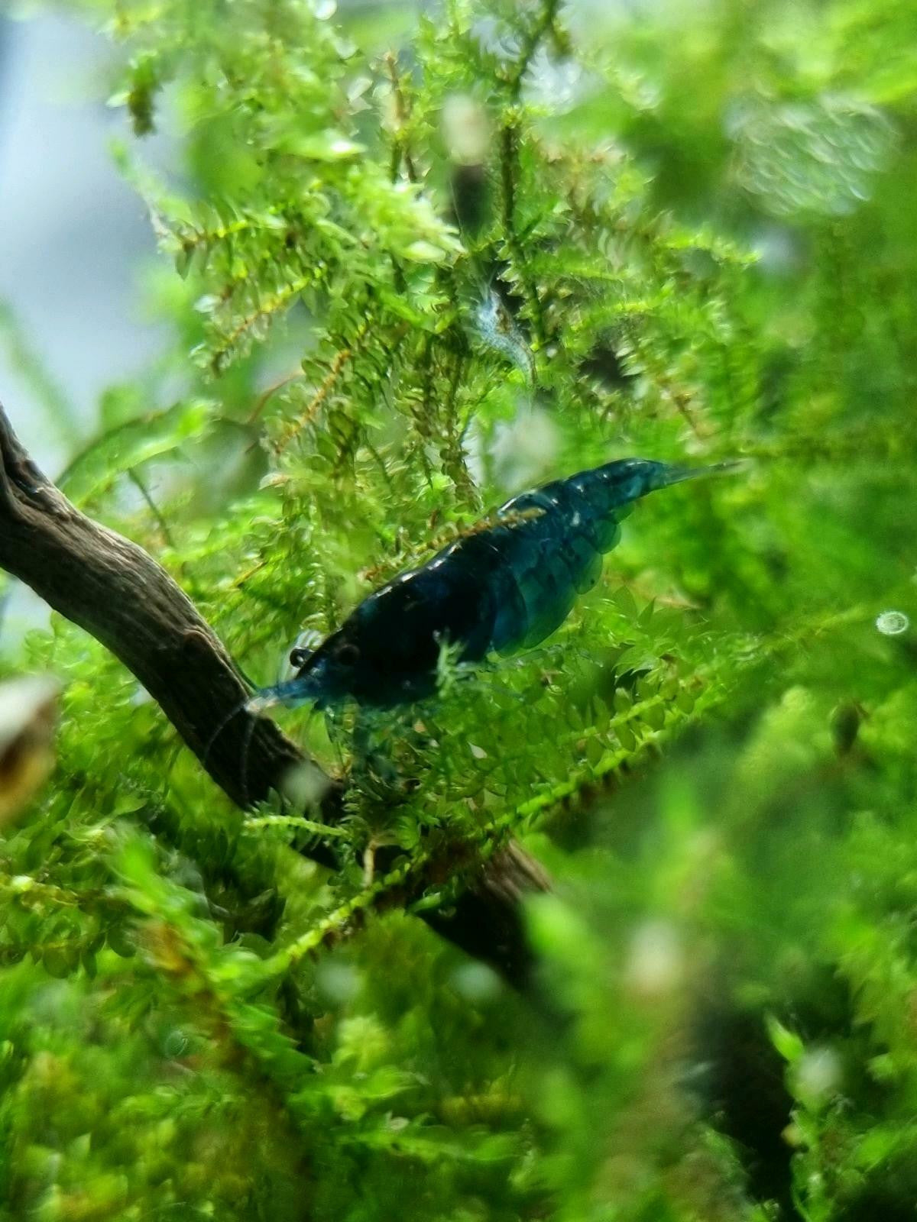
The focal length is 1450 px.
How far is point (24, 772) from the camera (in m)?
0.073
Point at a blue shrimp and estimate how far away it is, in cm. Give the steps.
Location: (478, 590)
Edge pixels: (254, 712), (727, 466)
Span in the image = sqrt((727 - 254)^2 + (712 - 466)^2) = 533 px
Real span: about 2.4 cm
Distance = focal length * real span / span in the image = 1450 * 2.4 / 533 = 6.5 cm
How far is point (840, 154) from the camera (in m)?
0.081
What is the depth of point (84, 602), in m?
0.066
